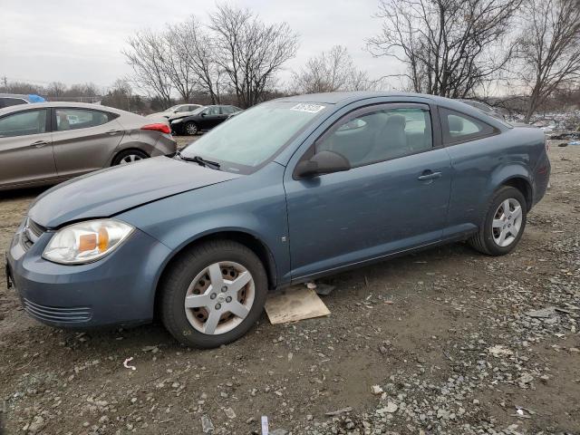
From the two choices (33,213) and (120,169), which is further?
(120,169)

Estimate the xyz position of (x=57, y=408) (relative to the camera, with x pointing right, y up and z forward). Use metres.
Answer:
(-1.21, -0.99, 2.18)

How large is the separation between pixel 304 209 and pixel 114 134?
4.86 meters

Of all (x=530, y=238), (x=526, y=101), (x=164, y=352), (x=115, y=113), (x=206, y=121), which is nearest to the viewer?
(x=164, y=352)

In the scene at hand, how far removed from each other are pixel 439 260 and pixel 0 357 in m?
3.53

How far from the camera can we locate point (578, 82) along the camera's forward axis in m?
23.2

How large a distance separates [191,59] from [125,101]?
849 cm

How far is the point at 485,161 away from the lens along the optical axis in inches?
141

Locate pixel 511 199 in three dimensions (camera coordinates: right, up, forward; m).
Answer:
(2.04, 0.16, 3.85)

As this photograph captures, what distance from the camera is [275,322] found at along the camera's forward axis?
293 centimetres

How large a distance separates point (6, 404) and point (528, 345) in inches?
120

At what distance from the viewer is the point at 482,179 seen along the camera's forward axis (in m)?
3.58

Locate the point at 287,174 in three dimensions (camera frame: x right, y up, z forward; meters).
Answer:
(-0.01, 0.28, 2.75)

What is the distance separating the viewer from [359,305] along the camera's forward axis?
124 inches

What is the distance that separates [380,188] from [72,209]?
6.66 ft

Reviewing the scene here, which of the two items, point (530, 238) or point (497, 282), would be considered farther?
point (530, 238)

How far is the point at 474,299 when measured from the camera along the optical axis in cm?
322

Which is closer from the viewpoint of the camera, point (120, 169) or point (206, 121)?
point (120, 169)

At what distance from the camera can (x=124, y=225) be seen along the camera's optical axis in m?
2.32

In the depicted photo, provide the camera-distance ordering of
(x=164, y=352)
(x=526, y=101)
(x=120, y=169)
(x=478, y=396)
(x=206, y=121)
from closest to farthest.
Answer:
(x=478, y=396)
(x=164, y=352)
(x=120, y=169)
(x=206, y=121)
(x=526, y=101)

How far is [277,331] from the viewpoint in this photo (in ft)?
9.32

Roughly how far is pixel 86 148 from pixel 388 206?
505 cm

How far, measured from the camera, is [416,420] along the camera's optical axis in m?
2.06
